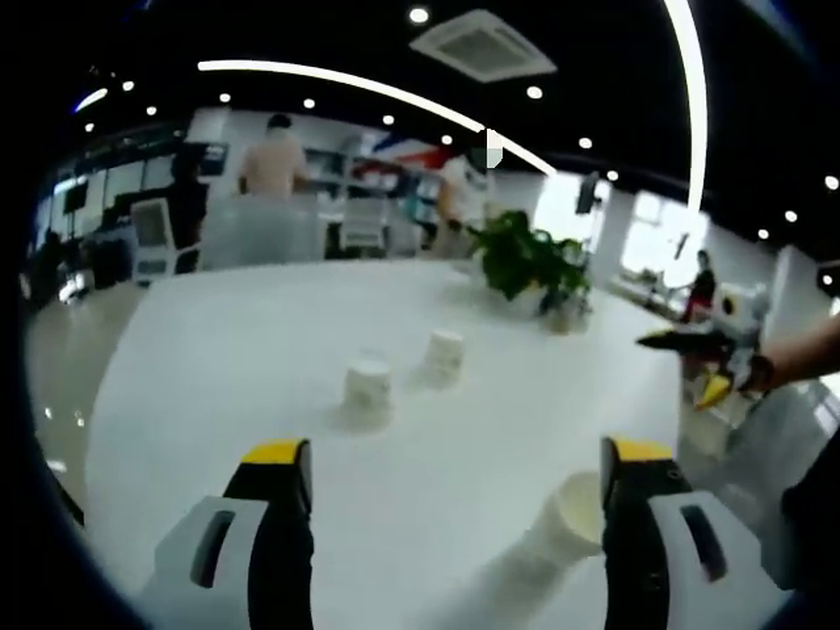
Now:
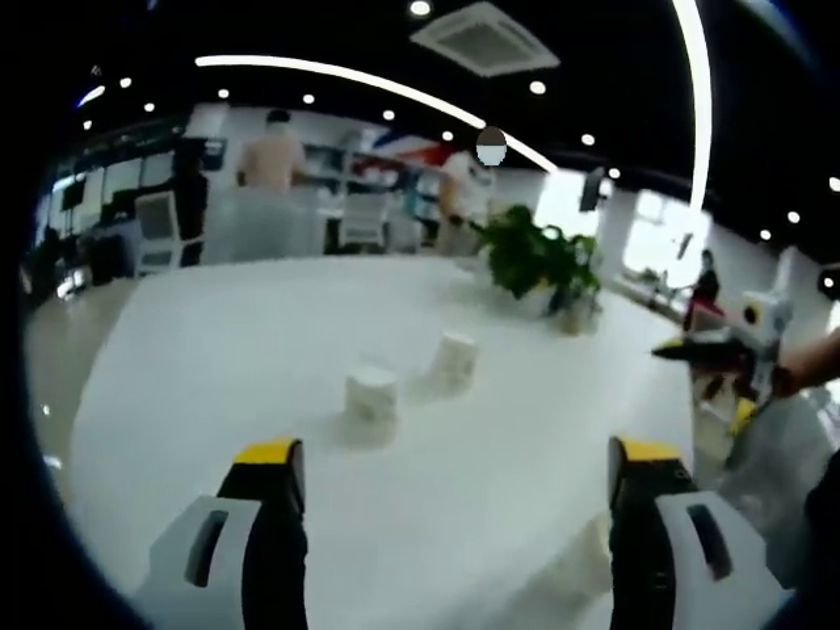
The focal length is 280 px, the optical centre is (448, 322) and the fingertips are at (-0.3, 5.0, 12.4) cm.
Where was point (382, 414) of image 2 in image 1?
[378, 402]
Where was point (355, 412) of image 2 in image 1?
[353, 401]
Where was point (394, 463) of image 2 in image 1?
[389, 451]
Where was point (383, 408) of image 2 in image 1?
[379, 397]
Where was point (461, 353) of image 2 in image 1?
[450, 349]
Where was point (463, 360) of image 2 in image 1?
[452, 354]
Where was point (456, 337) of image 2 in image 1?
[445, 335]
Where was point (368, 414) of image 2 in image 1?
[365, 401]
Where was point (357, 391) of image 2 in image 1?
[356, 383]
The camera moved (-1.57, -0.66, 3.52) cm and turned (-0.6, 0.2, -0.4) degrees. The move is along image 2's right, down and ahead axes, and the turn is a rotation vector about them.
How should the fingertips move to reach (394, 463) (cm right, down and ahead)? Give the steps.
Same point in image 1: (389, 451)
Lens distortion: too large to triangulate
Depth ≈ 26.6 cm
Right of the camera ≈ -5.7 cm
Down from the camera ≈ 15.0 cm
From the fingertips = (right, down, depth) - fingertips = (-5.7, 15.0, 26.6) - (-0.3, 5.0, 12.4) = (-5.4, 10.0, 14.2) cm
If I closed now, would that point be between the fingertips? no
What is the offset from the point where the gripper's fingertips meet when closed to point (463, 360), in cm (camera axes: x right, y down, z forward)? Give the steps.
Same point in image 1: (452, 354)
Lens distortion: small
With the camera's turn undone = (452, 354) rotated by (0.6, -0.2, 0.4) degrees = (451, 351)
Parallax in x = 451 - 463 = -12 px
Pixels from centre = 451 - 448 = 3 px
Depth = (focal length · move right - pixels from centre · move ahead) / parallax = (280 · (-1.57) - 3 · 3.52) / (-12) = (-439.6 - 10.56) / (-12) = -450.16 / (-12) = 37.5 cm
Right of the camera = (x - centre x) · depth / focal length = (463 - 448) · 37.5 / 280 = 2.0 cm
Down from the camera = (y - centre y) · depth / focal length = (360 - 322) · 37.5 / 280 = 5.1 cm
From the fingertips = (right, down, depth) - fingertips = (2.0, 5.1, 37.5) - (-0.3, 5.0, 12.4) = (2.3, 0.1, 25.1) cm
If I closed now, would that point be between the fingertips? no
